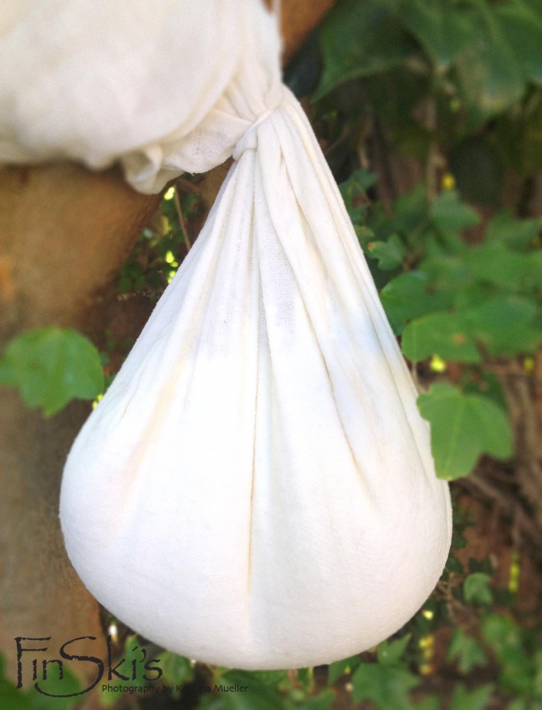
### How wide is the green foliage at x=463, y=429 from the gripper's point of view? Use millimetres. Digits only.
48

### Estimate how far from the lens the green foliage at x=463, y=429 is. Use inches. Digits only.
17

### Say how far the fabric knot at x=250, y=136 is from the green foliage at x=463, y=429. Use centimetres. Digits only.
19

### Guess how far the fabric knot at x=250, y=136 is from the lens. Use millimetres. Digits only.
456

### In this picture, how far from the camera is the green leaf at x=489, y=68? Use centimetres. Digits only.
43

